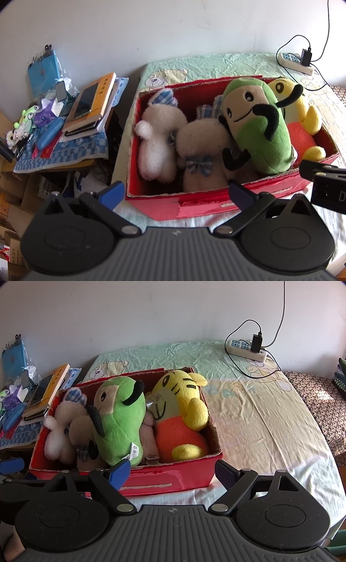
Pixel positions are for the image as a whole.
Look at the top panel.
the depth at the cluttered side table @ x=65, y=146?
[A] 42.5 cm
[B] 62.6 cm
A
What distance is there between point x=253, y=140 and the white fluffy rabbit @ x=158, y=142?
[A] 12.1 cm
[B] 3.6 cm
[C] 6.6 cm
A
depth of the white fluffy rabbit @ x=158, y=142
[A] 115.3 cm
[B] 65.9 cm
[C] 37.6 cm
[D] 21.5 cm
D
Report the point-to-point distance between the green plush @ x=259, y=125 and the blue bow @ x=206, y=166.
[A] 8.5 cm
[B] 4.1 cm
A
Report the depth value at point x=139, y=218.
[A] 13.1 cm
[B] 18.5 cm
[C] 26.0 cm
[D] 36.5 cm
C
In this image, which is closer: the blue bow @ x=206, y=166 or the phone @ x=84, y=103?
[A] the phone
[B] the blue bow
B
